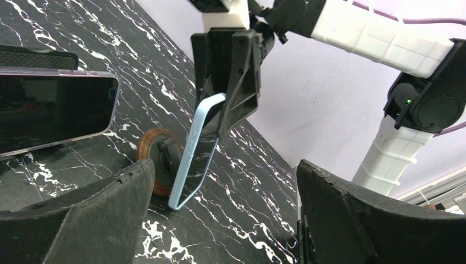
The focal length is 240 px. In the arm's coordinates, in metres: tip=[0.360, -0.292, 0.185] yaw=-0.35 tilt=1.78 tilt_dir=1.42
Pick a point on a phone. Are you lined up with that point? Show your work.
Phone: pixel (203, 137)
Spot straight below the gripper: below the image
Offset right in the image ≈ 0.017 m
Offset up in the image ≈ 0.104 m
Image right, in the arm's axes = (cos(yaw), sin(yaw)) = (cos(-0.35), sin(-0.35)) = (0.939, -0.343)
Image up, in the arm's axes = (-sin(yaw), cos(yaw)) = (0.343, 0.939)
Move = offset right · image right + offset up · image up = 0.017 · (0.939, -0.343) + 0.104 · (0.343, 0.939) = (0.052, 0.092) m
Target = tip + move = (0.360, -0.292) + (0.052, 0.092) = (0.412, -0.200) m
Length of the move = √(0.052² + 0.092²) = 0.106 m
Lined up (within 0.02 m)? 0.106 ≥ 0.02, so no
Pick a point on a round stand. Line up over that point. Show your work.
Round stand: pixel (148, 149)
Spot straight below the gripper: below the image
Offset right in the image ≈ -0.010 m
Offset up in the image ≈ 0.137 m
Image right, in the arm's axes = (cos(yaw), sin(yaw)) = (cos(-0.35), sin(-0.35)) = (0.939, -0.343)
Image up, in the arm's axes = (-sin(yaw), cos(yaw)) = (0.343, 0.939)
Move = offset right · image right + offset up · image up = -0.010 · (0.939, -0.343) + 0.137 · (0.343, 0.939) = (0.038, 0.132) m
Target = tip + move = (0.360, -0.292) + (0.038, 0.132) = (0.398, -0.160) m
Length of the move = √(0.038² + 0.132²) = 0.137 m
Already lined up (within 0.02 m)? 0.137 ≥ 0.02, so no
